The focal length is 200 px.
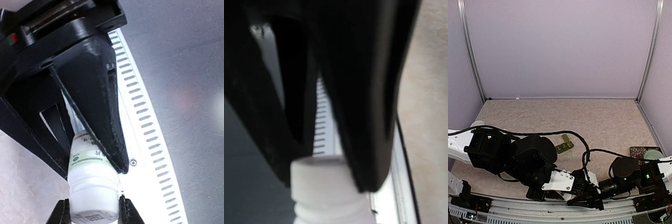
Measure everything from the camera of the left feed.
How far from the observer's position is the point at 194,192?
26.7cm

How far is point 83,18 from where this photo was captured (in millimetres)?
69

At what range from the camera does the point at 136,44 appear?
0.311m

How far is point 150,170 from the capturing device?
276 mm

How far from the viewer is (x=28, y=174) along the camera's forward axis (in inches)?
11.06

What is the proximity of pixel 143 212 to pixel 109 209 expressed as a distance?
0.218 meters

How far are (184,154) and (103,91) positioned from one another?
0.240 meters

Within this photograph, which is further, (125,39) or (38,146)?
(125,39)

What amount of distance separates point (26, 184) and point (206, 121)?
0.299 m

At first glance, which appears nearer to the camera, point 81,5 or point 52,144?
point 81,5

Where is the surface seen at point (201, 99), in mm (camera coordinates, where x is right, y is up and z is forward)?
(143, 19, 292)

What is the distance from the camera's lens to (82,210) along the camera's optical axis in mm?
78

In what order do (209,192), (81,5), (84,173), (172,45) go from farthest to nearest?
(172,45) > (209,192) > (84,173) > (81,5)

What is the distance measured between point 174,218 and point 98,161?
0.238m

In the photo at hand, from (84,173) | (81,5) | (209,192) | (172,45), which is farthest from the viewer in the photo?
(172,45)

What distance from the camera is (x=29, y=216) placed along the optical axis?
0.268 m

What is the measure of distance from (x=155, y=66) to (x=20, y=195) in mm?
300

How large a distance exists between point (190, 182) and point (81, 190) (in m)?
0.238

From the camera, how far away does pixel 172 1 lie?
0.326 meters

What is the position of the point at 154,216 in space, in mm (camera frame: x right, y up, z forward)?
(66, -154, 263)

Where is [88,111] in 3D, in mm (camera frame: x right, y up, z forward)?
(-10, 0, 84)

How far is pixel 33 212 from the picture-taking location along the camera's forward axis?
0.884ft
